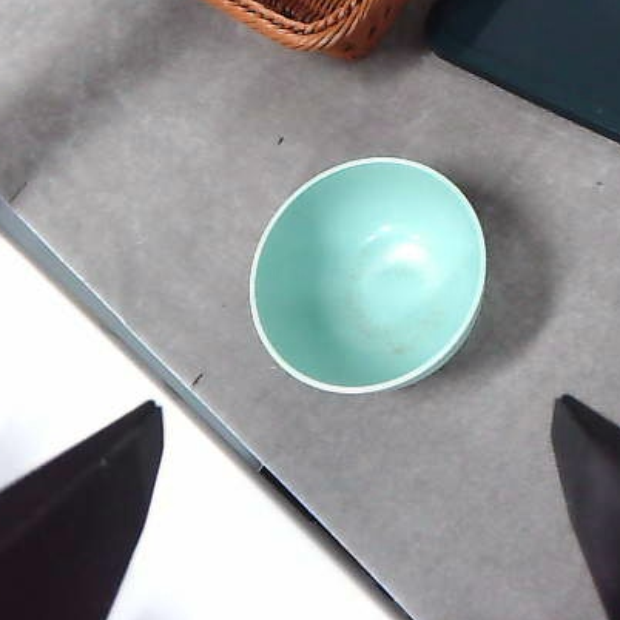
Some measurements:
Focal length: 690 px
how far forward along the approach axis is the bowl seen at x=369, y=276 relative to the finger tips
Looks like 248 mm.
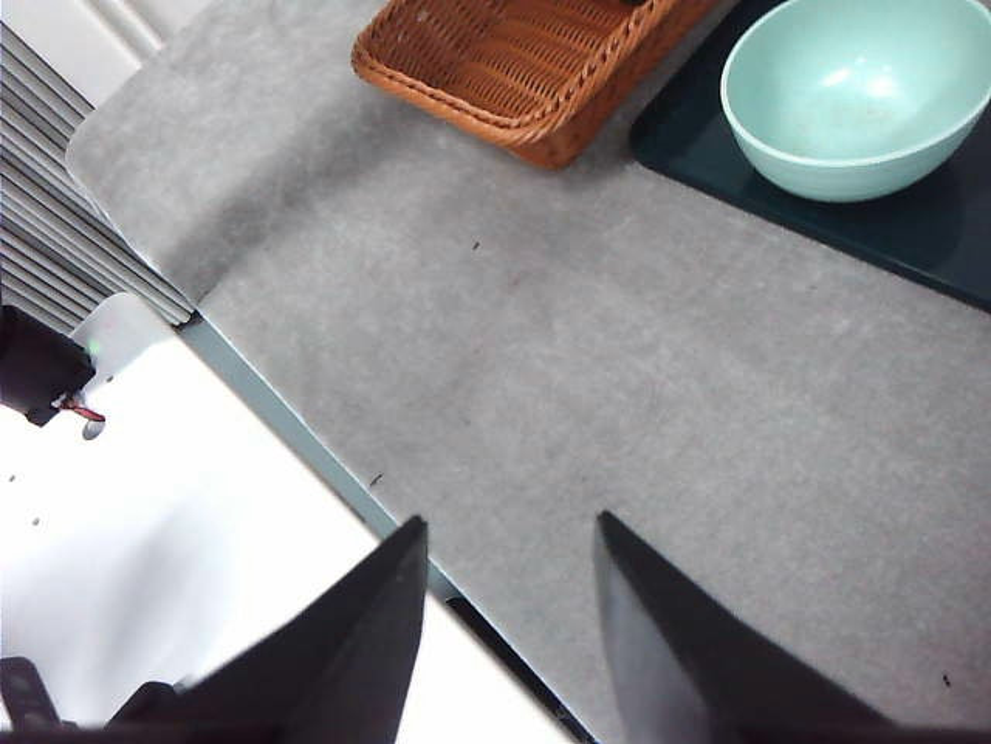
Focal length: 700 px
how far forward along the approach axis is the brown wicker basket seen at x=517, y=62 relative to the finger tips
Looks like 432 mm.
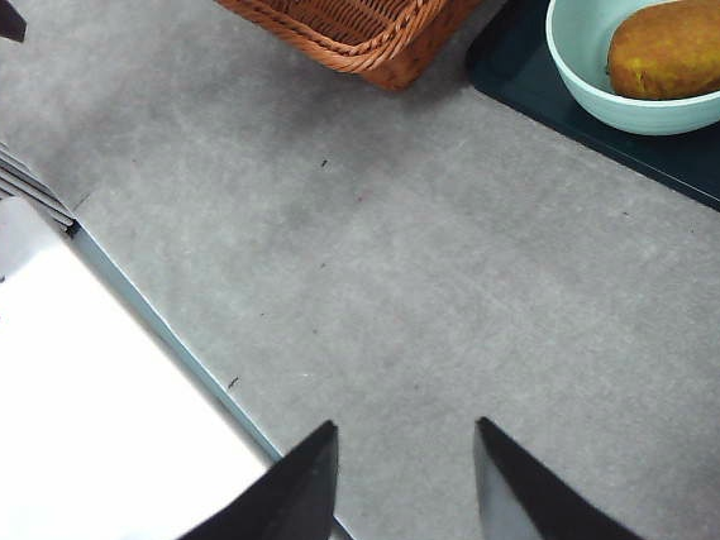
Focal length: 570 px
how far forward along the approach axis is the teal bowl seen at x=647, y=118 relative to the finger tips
Looks like 181 mm.
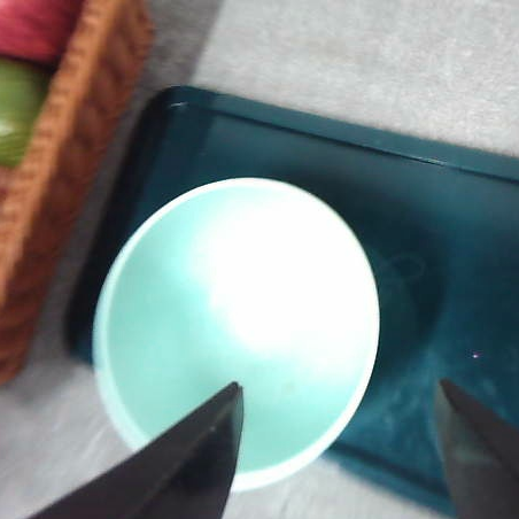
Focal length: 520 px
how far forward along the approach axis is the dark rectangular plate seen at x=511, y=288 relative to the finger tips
Looks like 113 mm.
